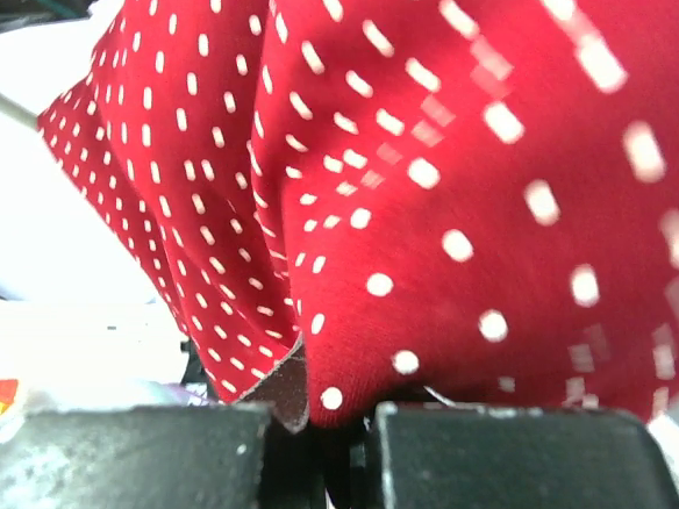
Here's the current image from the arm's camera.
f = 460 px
measured depth of pixel (524, 335)	8.5 cm
measured depth of pixel (571, 249)	8.2 cm
measured depth of pixel (204, 209)	16.3 cm
measured depth of pixel (419, 400)	7.7 cm
